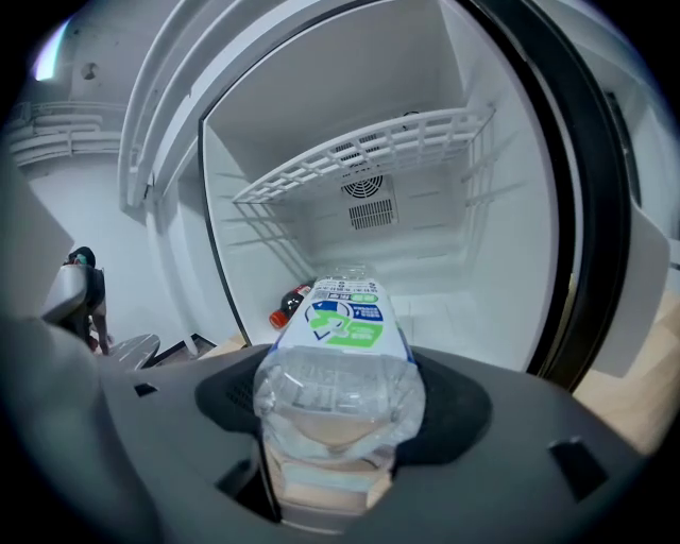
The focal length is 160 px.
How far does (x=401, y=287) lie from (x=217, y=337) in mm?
1739

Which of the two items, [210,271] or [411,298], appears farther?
[210,271]

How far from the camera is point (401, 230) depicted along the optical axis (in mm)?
294

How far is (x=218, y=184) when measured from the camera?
0.198 meters

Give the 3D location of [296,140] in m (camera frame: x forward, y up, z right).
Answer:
(0.289, 0.278, -0.096)

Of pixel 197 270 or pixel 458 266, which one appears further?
pixel 197 270

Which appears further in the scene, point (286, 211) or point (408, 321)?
point (286, 211)

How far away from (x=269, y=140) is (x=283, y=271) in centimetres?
27.5

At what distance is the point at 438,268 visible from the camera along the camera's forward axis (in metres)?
0.285

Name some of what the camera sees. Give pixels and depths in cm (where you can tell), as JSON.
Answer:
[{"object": "open white fridge", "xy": [425, 245], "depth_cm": 28.4}, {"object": "bottle", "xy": [338, 372]}]

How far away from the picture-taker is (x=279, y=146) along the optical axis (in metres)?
0.289

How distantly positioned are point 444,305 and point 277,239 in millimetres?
337

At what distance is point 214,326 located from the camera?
1.206 m

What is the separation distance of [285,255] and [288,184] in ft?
0.473

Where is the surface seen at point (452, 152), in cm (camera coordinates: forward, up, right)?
(17.4, 16.8, 16.0)

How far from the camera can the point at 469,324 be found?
0.600 ft

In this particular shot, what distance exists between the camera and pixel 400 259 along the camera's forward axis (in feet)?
1.020

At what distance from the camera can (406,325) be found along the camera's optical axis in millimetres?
225
